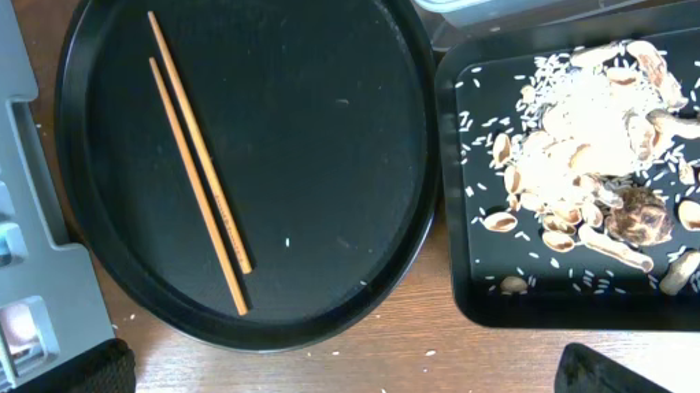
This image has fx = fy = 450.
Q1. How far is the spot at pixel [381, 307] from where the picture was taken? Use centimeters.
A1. 36.3 centimeters

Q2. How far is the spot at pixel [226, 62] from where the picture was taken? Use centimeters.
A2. 37.0 centimeters

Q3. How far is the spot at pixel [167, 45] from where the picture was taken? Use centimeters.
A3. 38.5 centimeters

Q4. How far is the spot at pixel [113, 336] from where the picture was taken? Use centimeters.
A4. 45.9 centimeters

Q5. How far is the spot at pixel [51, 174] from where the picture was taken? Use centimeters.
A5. 44.9 centimeters

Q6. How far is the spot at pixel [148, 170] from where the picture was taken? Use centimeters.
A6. 41.2 centimeters

